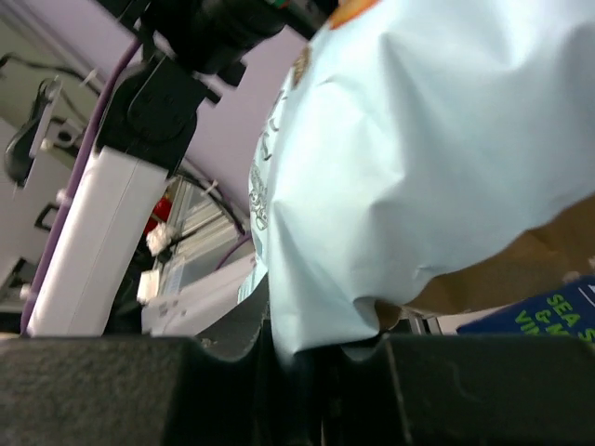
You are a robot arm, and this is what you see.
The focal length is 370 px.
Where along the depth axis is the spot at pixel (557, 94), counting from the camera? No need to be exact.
6 cm
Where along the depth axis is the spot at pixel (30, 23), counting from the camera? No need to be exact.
50 cm
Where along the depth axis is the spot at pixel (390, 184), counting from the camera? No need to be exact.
7 cm
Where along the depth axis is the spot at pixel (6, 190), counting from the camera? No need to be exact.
202 cm
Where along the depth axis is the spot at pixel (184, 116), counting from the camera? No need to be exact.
26 cm
